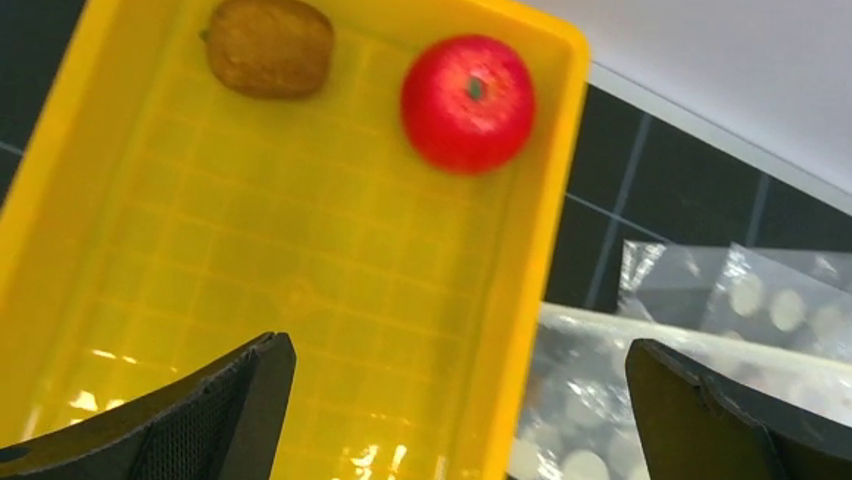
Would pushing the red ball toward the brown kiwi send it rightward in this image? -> no
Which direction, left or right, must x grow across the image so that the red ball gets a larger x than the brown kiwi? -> right
